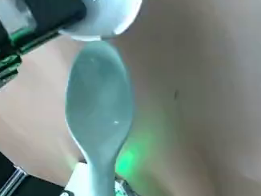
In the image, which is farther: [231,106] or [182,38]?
[231,106]

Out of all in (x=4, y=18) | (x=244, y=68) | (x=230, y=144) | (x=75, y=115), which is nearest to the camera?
(x=75, y=115)

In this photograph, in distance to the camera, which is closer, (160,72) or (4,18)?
(4,18)

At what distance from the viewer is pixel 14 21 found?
0.640ft

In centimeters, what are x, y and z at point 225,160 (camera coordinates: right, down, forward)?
(15.1, 10.0, 48.7)

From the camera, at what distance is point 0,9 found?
190mm

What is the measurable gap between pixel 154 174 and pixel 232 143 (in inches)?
10.14

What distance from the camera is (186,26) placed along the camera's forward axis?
0.348 meters

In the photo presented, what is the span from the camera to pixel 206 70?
375 millimetres

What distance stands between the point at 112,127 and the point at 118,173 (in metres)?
0.638

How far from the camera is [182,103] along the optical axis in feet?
1.453

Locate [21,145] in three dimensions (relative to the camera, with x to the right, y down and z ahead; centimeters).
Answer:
(-37.1, 16.1, 103.2)

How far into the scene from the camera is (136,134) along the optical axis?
1.891ft

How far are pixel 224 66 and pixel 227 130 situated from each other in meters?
0.115

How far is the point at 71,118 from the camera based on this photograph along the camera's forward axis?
14.9 cm

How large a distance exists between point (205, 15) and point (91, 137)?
0.742 feet

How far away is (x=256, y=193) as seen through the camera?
1.669 feet

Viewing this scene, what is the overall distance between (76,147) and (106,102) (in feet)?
2.150

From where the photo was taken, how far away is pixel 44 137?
85.4 centimetres

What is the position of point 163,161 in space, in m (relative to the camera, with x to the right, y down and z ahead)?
(0.064, 0.123, 0.593)

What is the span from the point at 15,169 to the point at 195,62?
118.5 centimetres

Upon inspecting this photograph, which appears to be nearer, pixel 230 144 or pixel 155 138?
pixel 230 144

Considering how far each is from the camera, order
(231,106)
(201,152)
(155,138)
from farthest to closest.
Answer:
(155,138)
(201,152)
(231,106)
